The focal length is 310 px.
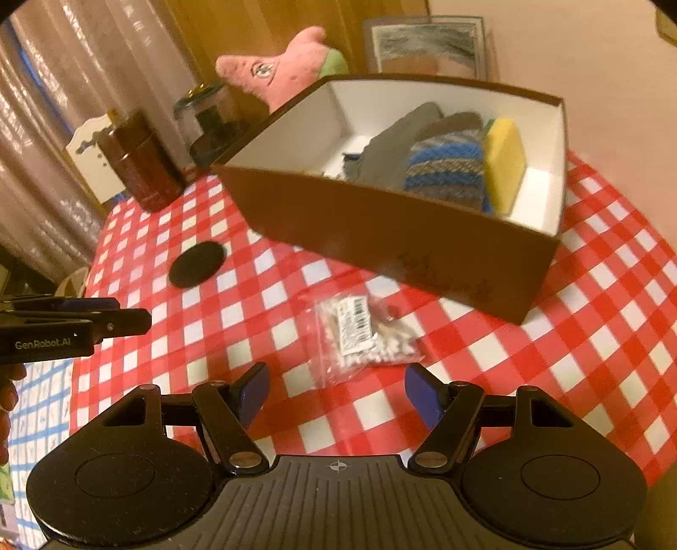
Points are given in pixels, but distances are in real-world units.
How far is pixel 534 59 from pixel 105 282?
80.1 centimetres

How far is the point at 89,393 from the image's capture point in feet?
1.069

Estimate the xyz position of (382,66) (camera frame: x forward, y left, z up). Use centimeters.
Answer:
(46.4, -8.1, 41.2)

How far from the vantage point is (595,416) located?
0.182 m

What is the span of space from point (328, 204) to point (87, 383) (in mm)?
414

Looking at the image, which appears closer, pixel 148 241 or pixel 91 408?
pixel 91 408

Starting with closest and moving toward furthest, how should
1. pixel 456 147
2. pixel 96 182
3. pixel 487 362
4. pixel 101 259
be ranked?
pixel 487 362 < pixel 456 147 < pixel 101 259 < pixel 96 182

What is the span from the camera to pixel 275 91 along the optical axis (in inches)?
18.08

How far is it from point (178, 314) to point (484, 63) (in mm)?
613

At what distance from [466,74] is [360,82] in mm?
207

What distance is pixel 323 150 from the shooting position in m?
0.454

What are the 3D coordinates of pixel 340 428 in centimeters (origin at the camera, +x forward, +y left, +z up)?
(24.5, -0.2, -11.2)

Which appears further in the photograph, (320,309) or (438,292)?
(320,309)

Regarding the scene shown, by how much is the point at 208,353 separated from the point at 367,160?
0.307 meters

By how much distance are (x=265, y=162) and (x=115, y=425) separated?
368 millimetres

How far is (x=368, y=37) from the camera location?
16.92 inches

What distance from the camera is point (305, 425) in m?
0.255

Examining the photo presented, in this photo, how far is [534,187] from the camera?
0.325 m

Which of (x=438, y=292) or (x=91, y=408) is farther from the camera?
(x=91, y=408)

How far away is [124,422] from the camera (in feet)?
0.218

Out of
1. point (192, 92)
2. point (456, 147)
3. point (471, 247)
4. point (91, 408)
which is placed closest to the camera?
point (471, 247)

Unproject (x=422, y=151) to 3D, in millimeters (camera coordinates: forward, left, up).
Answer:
(302, -88, 149)

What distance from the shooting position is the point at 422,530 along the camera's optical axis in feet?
0.128
